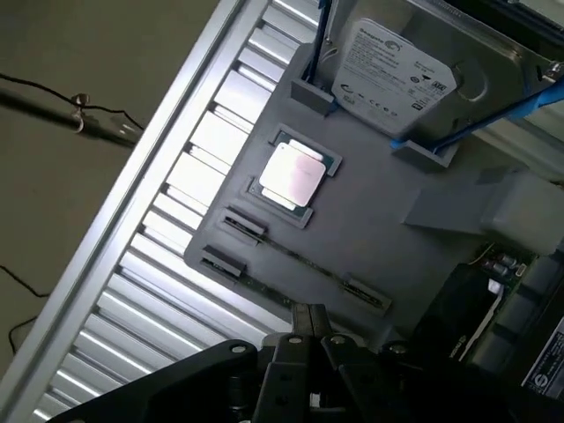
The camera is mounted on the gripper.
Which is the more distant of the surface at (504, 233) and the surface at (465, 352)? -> It's the surface at (465, 352).
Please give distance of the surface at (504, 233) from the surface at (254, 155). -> Around 18.7 centimetres, point to point.
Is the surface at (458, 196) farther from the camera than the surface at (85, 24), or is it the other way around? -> The surface at (85, 24) is the farther one.
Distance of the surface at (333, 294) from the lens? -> Approximately 28.0 centimetres.
